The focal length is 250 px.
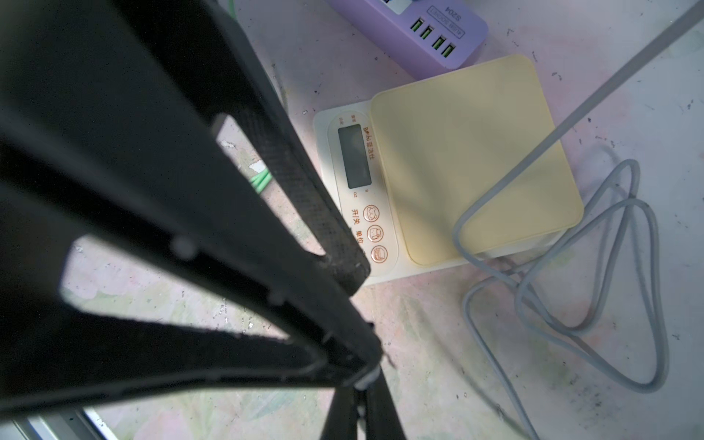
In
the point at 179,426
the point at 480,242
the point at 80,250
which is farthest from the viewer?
the point at 80,250

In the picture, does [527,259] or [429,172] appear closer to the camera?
[429,172]

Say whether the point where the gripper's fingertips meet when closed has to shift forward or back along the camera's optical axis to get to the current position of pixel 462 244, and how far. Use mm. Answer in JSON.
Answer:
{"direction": "forward", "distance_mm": 78}

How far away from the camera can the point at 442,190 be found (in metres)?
0.18

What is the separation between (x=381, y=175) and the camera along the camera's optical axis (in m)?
0.21

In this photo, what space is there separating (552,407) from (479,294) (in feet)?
0.31

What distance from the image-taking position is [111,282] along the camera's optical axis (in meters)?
0.21

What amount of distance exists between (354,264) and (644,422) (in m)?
0.27

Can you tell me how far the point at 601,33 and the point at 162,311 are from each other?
44.9 centimetres

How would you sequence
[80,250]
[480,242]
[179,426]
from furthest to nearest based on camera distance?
[80,250] → [179,426] → [480,242]

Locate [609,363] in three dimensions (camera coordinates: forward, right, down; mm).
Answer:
(190, 196, 97)

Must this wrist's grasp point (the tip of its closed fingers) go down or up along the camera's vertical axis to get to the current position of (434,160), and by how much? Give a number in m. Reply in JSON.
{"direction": "up", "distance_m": 0.096}

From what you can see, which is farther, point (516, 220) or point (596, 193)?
point (596, 193)

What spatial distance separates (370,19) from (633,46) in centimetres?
23.7

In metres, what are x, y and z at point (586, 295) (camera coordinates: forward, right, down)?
(0.197, 0.185, 0.050)

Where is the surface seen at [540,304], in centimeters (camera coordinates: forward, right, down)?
(19.6, 14.7, 5.6)

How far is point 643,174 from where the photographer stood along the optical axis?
207mm

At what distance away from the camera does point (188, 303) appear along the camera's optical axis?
0.21 meters

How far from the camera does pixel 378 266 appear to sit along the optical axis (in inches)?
7.75

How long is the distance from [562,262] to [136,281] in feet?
1.17

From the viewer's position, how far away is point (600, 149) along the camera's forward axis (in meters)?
0.21

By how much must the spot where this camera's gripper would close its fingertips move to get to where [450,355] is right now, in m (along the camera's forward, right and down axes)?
(0.099, 0.074, 0.042)

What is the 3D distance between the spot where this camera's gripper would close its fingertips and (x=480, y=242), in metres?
0.12

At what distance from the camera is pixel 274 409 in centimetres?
19.4

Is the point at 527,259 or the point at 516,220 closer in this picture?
the point at 516,220

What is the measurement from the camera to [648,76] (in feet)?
0.71

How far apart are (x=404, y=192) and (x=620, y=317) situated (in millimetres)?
195
